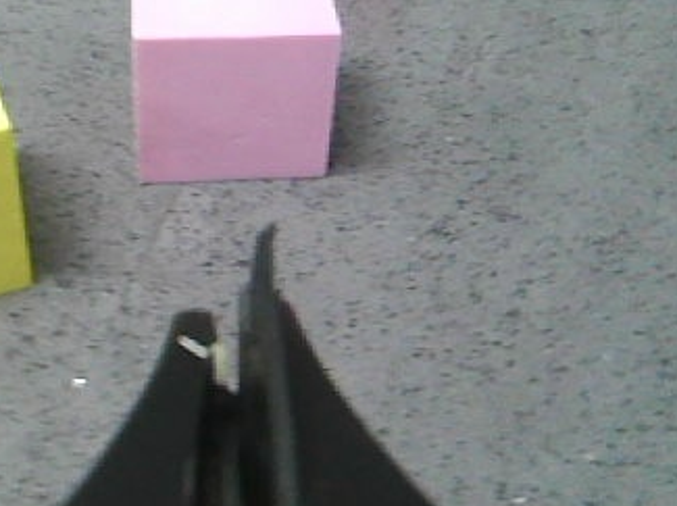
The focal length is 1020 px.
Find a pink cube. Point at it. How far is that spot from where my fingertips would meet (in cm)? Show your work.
Where the fingertips would meet: pixel (243, 386), depth ≈ 11.7 cm
Pink cube: pixel (234, 19), depth ≈ 30.7 cm
Forward = object depth − fingertip depth = 30.7 − 11.7 = 19.0 cm
Right of the fingertips ≈ 0.2 cm
Down from the fingertips ≈ -5.7 cm
Straight-line distance = √(forward² + right² + down²) = √(19.0² + 0.2² + (-5.7)²) = 19.8 cm
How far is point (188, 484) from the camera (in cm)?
7.9
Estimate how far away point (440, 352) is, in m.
0.288
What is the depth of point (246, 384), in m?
0.098
